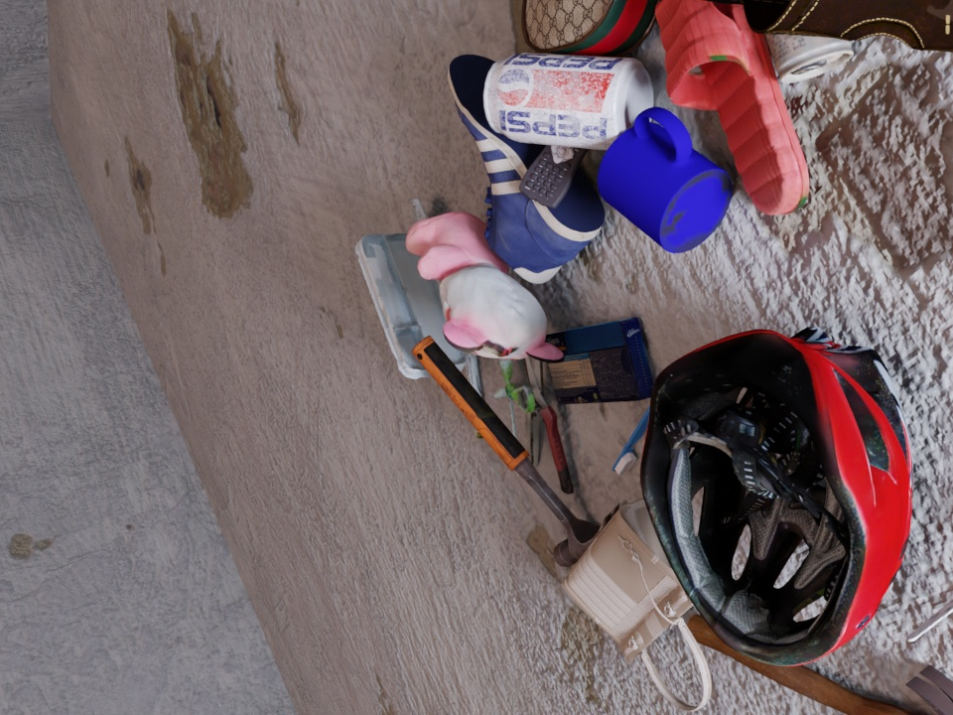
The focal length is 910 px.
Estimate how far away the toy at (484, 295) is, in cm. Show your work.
Opposite edges: (444, 213), (509, 359)
True size across the view ≈ 17.1 cm
Size in the image = √((509 − 444)² + (359 − 213)²) = 160 px
Depth = focal length × true size / size in the image = 910 × 17.1 / 160 = 97.3 cm
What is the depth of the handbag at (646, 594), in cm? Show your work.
Opposite edges: (607, 515), (698, 710)
True size across the view ≈ 22.4 cm
Size in the image = √((698 − 607)² + (710 − 515)²) = 215 px
Depth = focal length × true size / size in the image = 910 × 22.4 / 215 = 94.8 cm
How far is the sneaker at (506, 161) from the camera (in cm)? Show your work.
Opposite edges: (450, 63), (596, 236)
True size across the view ≈ 23.4 cm
Size in the image = √((596 − 450)² + (236 − 63)²) = 226 px
Depth = focal length × true size / size in the image = 910 × 23.4 / 226 = 94.2 cm
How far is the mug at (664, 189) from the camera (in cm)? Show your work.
Opposite edges: (616, 138), (715, 229)
True size across the view ≈ 11.2 cm
Size in the image = √((715 − 616)² + (229 − 138)²) = 134 px
Depth = focal length × true size / size in the image = 910 × 11.2 / 134 = 76.1 cm
